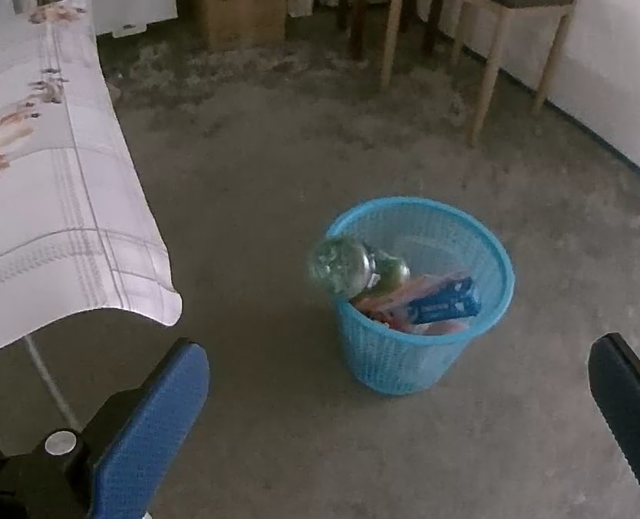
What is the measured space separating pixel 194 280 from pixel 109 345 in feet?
0.662

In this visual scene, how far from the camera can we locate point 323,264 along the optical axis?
20.76 inches

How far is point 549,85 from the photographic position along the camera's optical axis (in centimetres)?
121.7

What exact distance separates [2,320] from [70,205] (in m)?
0.093

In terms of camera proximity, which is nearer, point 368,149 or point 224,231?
point 224,231

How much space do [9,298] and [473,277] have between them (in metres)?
0.585

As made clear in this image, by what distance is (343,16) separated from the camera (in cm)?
162.6

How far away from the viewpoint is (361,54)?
4.917 ft

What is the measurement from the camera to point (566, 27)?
1069 millimetres

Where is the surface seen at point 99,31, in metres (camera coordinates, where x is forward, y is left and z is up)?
(1.452, 0.842, 0.791)

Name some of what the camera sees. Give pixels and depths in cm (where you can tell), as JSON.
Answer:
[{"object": "concrete floor", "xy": [388, 515], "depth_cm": 58.7}, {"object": "bin", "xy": [427, 362], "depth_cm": 61.1}, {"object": "blue wrapper", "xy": [446, 304], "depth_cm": 63.0}, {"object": "clear bottle", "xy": [344, 266]}]

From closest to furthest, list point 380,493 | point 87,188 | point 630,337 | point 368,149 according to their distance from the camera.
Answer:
1. point 87,188
2. point 380,493
3. point 630,337
4. point 368,149

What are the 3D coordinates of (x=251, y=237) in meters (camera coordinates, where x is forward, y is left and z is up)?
(0.925, 0.135, 0.042)

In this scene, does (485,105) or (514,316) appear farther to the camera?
(485,105)

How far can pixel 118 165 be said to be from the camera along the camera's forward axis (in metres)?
0.337

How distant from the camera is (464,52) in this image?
5.035 feet

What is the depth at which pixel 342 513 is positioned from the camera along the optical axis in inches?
23.26

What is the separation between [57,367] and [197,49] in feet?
3.927
